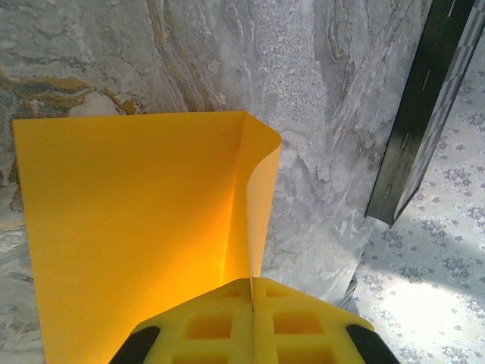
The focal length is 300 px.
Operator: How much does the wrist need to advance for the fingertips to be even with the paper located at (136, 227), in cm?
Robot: Approx. 3.2 centimetres
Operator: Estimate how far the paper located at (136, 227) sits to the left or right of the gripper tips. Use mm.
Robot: 46 millimetres to the left
